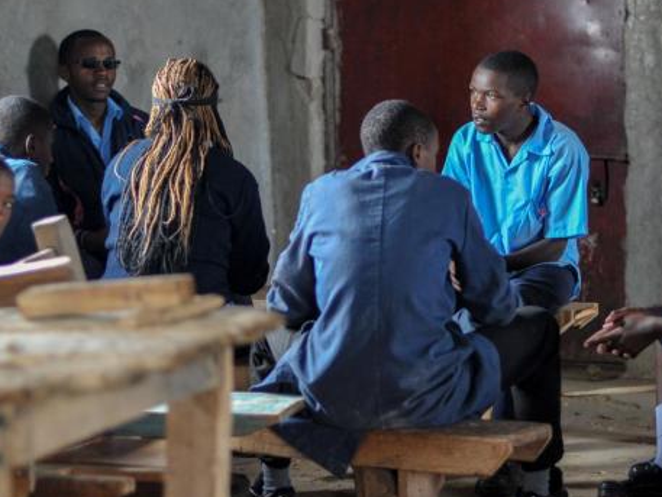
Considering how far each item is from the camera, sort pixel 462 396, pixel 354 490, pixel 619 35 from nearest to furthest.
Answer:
pixel 462 396 < pixel 354 490 < pixel 619 35

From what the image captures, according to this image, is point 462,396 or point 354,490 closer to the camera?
point 462,396

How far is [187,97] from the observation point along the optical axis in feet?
18.3

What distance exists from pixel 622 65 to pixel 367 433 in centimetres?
359

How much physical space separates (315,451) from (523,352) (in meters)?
0.80

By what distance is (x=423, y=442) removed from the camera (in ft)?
16.2

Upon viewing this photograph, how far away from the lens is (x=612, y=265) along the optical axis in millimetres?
8173

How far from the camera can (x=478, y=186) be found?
241 inches

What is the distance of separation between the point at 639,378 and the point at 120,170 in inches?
134

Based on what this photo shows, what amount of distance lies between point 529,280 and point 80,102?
7.56 ft

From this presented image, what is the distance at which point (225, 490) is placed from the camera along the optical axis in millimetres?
3546

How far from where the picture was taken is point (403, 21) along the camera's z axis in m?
8.60

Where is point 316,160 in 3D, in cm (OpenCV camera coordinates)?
(-8, -47, 881)

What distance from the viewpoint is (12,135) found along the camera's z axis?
5992mm

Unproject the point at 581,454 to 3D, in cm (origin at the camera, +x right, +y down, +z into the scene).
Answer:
(100, 82, 662)

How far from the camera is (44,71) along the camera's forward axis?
7.14 m

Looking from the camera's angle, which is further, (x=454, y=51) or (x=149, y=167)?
(x=454, y=51)

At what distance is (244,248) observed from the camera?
572 centimetres

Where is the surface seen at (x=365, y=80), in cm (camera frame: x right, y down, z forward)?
(18, -89, 874)

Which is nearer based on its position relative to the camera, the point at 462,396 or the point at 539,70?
the point at 462,396

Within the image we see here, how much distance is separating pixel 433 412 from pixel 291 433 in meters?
0.44

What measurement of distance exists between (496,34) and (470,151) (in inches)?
92.1

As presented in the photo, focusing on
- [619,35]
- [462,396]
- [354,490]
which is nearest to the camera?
[462,396]
